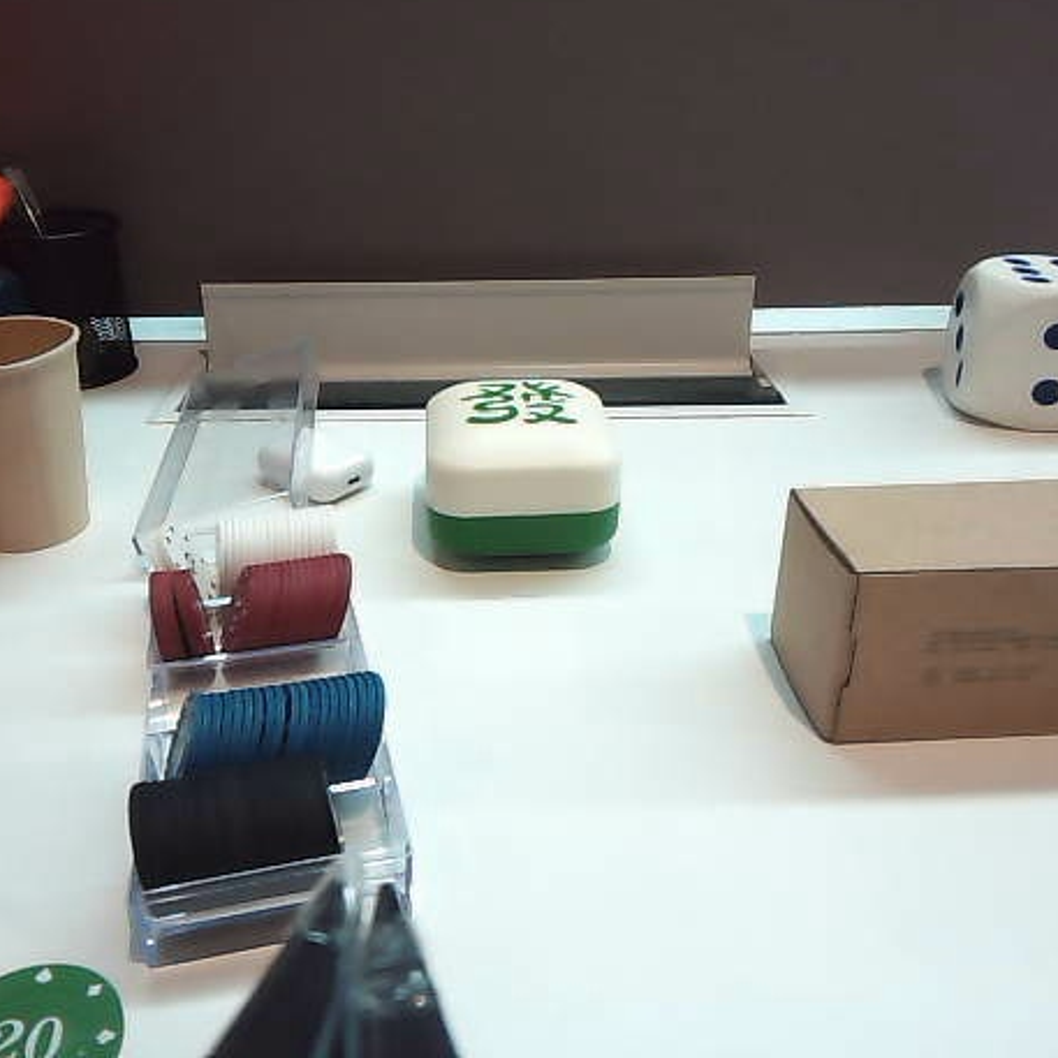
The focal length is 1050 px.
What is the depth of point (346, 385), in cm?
68.3
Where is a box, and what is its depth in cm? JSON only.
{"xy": [950, 607], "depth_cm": 34.0}
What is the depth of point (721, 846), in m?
0.320
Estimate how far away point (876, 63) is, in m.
0.664
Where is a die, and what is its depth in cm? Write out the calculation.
Pixel: (1042, 327)
Endpoints: (1028, 430), (1053, 256)
Span in the image = √((1053 - 1028)² + (430 - 256)²) = 176 px
Real span ≈ 10.2 cm
Depth = focal length × real span / span in the image = 1050 × 10.2 / 176 = 60.9 cm
